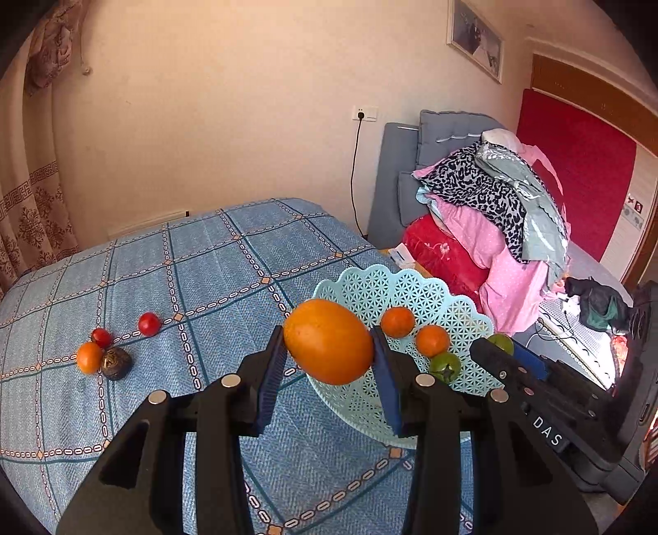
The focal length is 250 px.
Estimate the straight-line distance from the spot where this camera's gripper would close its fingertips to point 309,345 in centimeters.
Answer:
3.0

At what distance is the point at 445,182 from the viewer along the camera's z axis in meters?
1.25

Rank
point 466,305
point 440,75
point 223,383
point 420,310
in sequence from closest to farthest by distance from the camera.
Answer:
point 223,383 < point 466,305 < point 420,310 < point 440,75

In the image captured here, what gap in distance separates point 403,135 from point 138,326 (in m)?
1.56

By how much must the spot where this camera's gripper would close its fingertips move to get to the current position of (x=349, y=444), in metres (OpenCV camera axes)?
(0.020, 0.118, 0.053)

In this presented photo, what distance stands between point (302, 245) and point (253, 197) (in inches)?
35.37

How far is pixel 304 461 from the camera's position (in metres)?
0.17

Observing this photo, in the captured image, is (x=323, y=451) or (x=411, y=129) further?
(x=411, y=129)

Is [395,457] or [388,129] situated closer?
[395,457]

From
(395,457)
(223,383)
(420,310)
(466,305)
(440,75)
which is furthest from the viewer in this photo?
(440,75)

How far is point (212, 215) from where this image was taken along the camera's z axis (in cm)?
48.4

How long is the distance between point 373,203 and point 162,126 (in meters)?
1.32

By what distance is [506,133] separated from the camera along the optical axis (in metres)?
1.52

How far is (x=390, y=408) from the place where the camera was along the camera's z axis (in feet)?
0.24

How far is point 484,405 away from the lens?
6.3 cm

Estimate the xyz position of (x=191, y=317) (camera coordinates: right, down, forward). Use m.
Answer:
(-0.167, 0.058, 0.276)

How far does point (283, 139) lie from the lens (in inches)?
42.76

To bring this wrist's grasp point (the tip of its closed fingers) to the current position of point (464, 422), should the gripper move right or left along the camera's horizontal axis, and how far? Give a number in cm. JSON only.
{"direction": "right", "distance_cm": 4.5}

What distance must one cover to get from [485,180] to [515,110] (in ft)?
7.77

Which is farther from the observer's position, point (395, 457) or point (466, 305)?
point (466, 305)

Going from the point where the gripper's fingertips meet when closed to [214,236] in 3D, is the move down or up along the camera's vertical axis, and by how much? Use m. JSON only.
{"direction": "up", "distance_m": 0.094}

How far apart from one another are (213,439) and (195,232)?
0.45 meters

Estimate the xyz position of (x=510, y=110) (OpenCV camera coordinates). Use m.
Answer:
(2.215, -1.919, 1.957)

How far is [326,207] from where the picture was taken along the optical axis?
57.52 inches

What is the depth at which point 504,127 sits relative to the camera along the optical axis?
1.68m

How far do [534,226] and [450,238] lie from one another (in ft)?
1.62

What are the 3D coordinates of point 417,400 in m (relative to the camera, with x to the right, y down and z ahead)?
(0.030, 0.043, 0.071)
